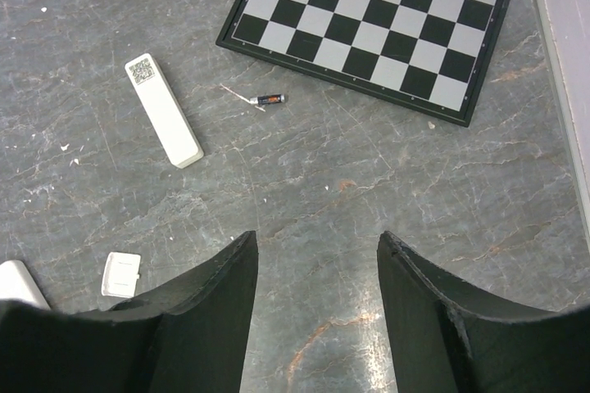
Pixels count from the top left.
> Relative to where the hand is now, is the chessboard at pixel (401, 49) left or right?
Pretty sure it's right.
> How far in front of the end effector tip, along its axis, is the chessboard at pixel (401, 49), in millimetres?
The chessboard at pixel (401, 49) is 316 mm ahead.
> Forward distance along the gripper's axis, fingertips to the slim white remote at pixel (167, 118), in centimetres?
25.2 cm forward.
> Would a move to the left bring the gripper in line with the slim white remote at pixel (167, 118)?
Yes
